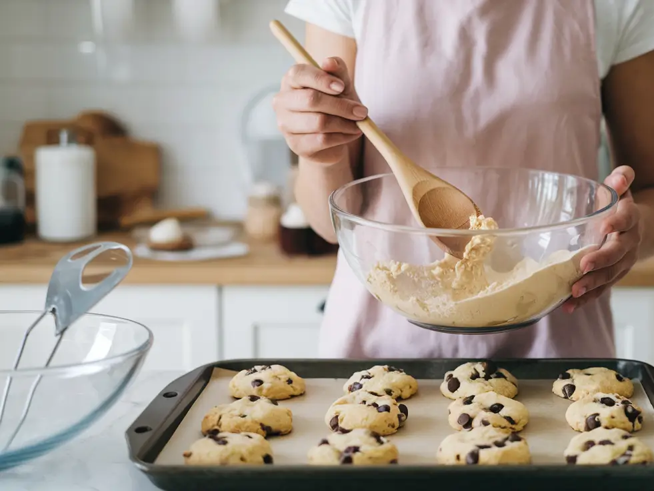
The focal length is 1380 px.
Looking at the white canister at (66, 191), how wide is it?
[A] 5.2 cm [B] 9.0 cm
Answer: [B] 9.0 cm
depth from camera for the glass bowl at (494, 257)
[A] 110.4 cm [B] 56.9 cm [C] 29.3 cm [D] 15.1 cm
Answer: [A] 110.4 cm
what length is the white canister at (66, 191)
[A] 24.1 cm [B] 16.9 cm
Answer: [B] 16.9 cm
